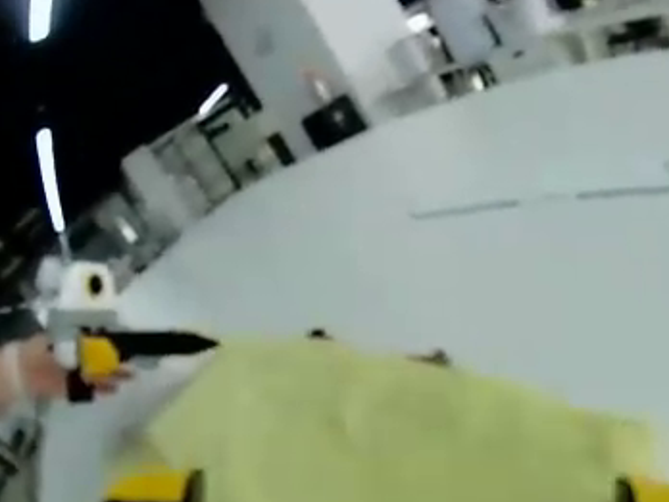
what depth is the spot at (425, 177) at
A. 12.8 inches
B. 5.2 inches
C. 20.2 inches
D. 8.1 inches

C

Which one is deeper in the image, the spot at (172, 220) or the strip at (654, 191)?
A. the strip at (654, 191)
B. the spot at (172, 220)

B

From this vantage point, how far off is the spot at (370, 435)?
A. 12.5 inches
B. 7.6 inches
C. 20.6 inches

B

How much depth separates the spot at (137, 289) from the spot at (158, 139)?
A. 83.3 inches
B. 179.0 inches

B

